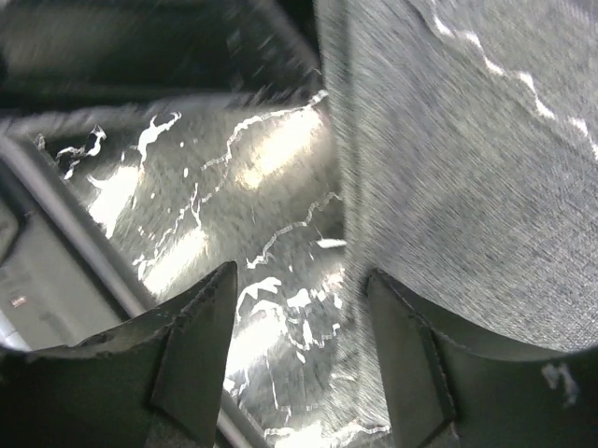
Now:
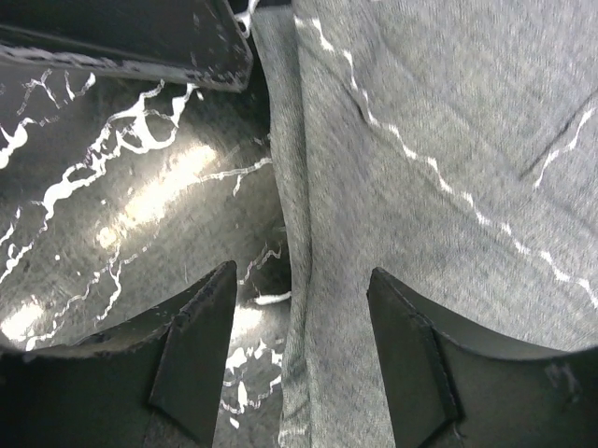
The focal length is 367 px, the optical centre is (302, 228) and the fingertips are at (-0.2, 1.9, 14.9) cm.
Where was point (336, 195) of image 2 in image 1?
[385, 128]
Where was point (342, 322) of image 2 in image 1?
[400, 274]
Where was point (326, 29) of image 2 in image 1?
out of view
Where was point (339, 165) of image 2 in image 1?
[389, 91]
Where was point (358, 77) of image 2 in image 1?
out of view
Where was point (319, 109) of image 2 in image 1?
[361, 23]
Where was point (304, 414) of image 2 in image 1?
[353, 362]
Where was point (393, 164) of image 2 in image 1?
[472, 85]
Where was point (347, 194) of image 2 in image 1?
[402, 127]
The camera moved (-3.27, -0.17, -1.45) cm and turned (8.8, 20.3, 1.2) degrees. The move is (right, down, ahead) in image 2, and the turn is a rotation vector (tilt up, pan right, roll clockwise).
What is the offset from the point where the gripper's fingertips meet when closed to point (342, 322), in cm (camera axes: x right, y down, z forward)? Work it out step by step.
Same point in image 1: (400, 274)
Lens distortion: small
Corrected for the turn = (400, 274) rotated by (-8.8, -20.3, -1.2) degrees = (270, 330)
Disparity in x = 270 - 342 = -72 px
Pixels from centre = 270 - 302 = -32 px
Depth = (focal length × move right - pixels from centre × move ahead) / disparity = (367 × (-3.27) - (-32) × (-1.45)) / (-72) = (-1200.09 - 46.4) / (-72) = -1246.49 / (-72) = 17.3 cm
Right of the camera = (x - centre x) × depth / focal length = (342 - 302) × 17.3 / 367 = 1.9 cm
Down from the camera = (y - centre y) × depth / focal length = (322 - 228) × 17.3 / 367 = 4.4 cm
From the fingertips = (right, down, depth) - fingertips = (1.9, 4.4, 17.3) - (-0.2, 1.9, 14.9) = (2.1, 2.5, 2.4) cm
Would the fingertips close on that exact spot? no
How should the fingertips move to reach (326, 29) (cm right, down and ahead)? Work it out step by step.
Same point in image 1: out of view, so can't triangulate
Estimated depth ≈ 15.8 cm
Right of the camera = (x - centre x) × depth / focal length = (326 - 302) × 15.8 / 367 = 1.0 cm
Down from the camera = (y - centre y) × depth / focal length = (29 - 228) × 15.8 / 367 = -8.6 cm
From the fingertips = (right, down, depth) - fingertips = (1.0, -8.6, 15.8) - (-0.2, 1.9, 14.9) = (1.2, -10.5, 0.9) cm
Would the fingertips close on that exact spot? no
